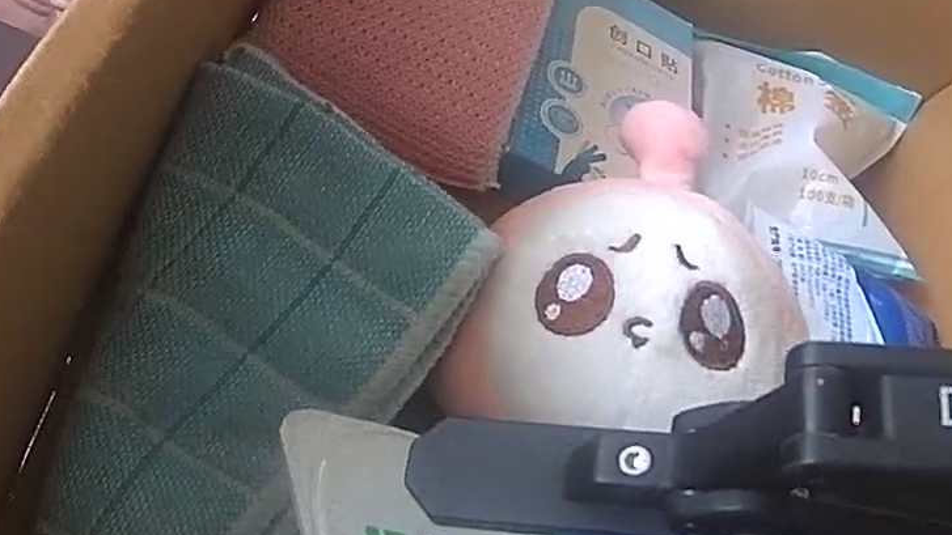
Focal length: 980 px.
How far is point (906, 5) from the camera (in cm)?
37.0
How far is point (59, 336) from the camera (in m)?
0.18
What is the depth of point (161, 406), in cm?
20.0
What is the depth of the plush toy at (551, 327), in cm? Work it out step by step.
Physical size ≈ 8.5 cm
Endpoints: (435, 389), (743, 226)
Size in pixels = sqrt((743 - 435)^2 + (389 - 226)^2) = 348 px
Distance = focal length * physical size / size in pixels = 980 * 8.5 / 348 = 23.9 cm
